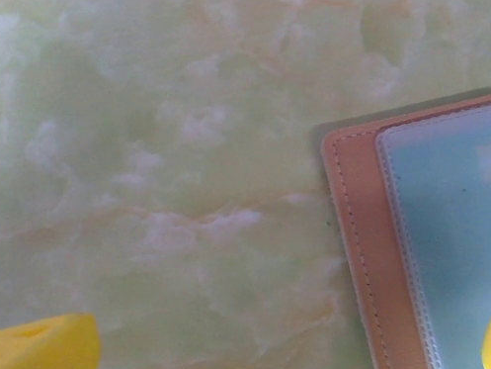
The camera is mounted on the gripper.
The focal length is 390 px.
Relative to the jaws and in their own frame, the card holder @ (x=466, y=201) is 5.2 centimetres right, 1.4 centimetres up and 3.0 centimetres forward.
